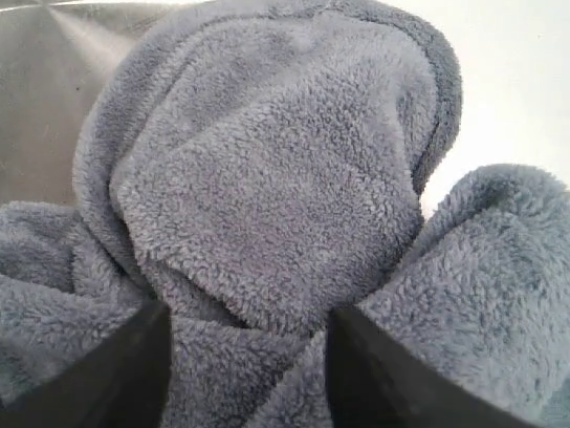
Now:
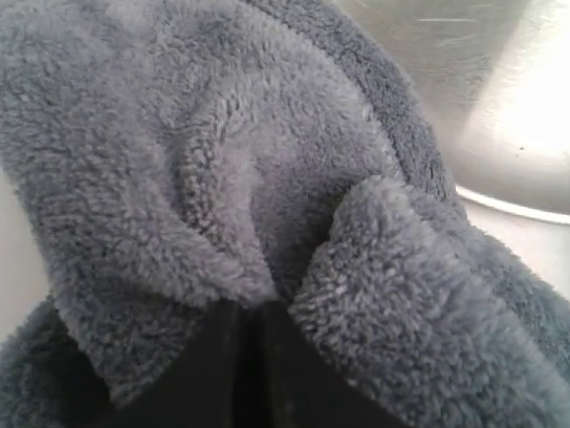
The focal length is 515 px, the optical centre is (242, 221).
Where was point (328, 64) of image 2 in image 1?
out of view
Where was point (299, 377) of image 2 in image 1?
on the gripper
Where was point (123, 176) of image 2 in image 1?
out of view
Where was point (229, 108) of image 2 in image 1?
out of view
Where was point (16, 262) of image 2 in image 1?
out of view
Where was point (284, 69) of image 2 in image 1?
out of view
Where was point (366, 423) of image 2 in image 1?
on the gripper
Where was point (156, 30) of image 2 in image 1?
out of view
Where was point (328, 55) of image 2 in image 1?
out of view
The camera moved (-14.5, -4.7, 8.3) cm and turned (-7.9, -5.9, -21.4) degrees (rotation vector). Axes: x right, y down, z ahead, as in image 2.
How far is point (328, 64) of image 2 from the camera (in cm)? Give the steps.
Same point in image 1: out of view, so can't triangulate
Estimated depth ≈ 15.1 cm
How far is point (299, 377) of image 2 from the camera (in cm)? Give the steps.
Same point in image 1: it moves with the camera, so can't triangulate
Estimated depth ≈ 8.2 cm
